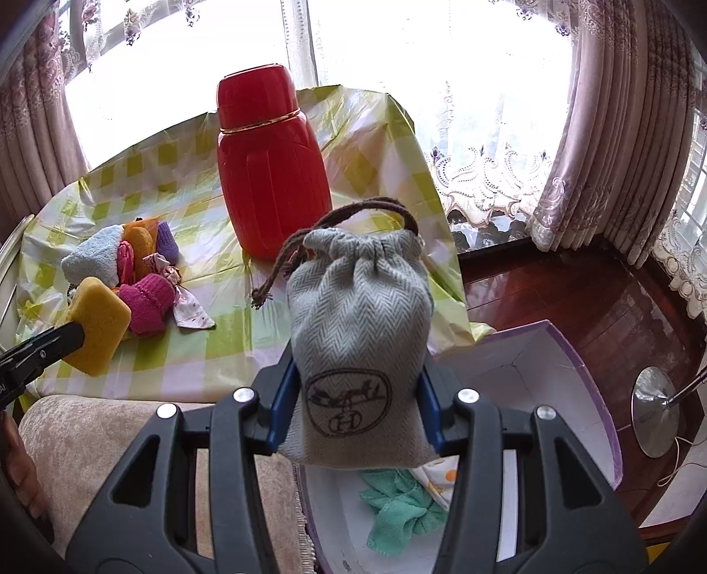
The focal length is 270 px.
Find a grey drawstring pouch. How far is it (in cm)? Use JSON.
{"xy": [360, 335], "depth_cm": 8.8}
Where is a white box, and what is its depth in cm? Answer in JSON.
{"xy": [570, 361], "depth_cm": 23.9}
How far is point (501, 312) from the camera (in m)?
1.010
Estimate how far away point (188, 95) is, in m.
0.534
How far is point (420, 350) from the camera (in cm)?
9.3
